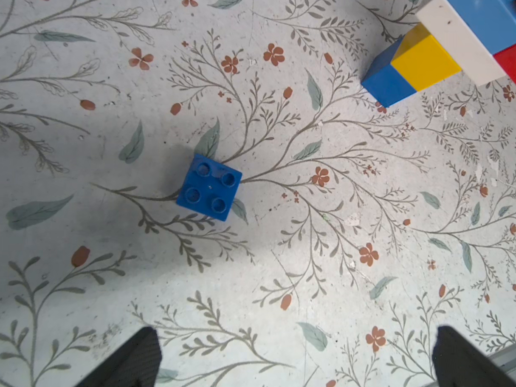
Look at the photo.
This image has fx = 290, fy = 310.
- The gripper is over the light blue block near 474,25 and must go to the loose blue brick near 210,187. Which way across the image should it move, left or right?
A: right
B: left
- B: left
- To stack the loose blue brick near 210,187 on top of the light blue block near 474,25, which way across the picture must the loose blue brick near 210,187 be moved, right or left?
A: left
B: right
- B: right
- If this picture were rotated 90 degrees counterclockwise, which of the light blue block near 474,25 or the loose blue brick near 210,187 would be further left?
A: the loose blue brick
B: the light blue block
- B: the light blue block
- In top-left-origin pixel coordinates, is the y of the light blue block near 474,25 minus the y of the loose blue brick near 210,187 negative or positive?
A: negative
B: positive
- A: negative
